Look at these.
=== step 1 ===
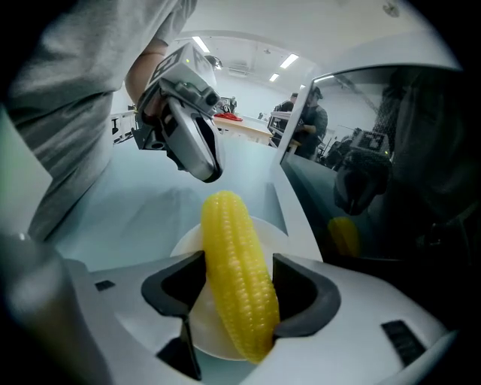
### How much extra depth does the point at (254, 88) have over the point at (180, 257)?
414 cm

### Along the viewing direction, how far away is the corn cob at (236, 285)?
8 cm

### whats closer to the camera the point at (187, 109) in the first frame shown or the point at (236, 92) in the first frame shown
the point at (187, 109) in the first frame shown

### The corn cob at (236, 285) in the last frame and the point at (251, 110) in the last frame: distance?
635 cm

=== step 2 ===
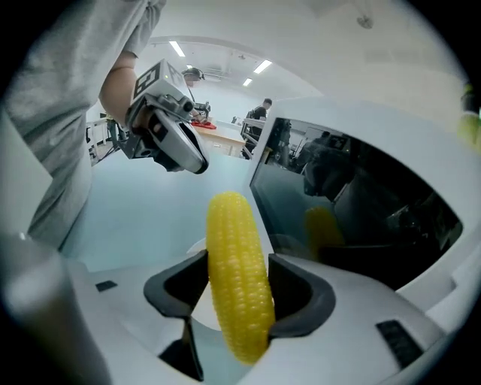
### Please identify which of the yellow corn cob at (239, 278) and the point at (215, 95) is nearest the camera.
the yellow corn cob at (239, 278)

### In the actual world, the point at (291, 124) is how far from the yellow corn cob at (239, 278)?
20 cm

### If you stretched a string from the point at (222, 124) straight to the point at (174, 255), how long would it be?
451 cm

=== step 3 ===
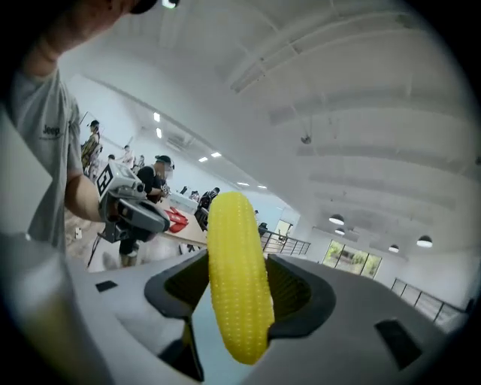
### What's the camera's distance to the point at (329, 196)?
406 cm

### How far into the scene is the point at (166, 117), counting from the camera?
154 cm

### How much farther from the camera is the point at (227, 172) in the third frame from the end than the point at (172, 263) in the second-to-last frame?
20 cm

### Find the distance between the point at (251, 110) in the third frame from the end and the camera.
483 cm

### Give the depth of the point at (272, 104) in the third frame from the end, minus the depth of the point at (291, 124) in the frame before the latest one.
433 cm

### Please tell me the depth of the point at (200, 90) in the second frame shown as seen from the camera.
423 cm

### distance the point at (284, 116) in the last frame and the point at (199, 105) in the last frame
187 cm

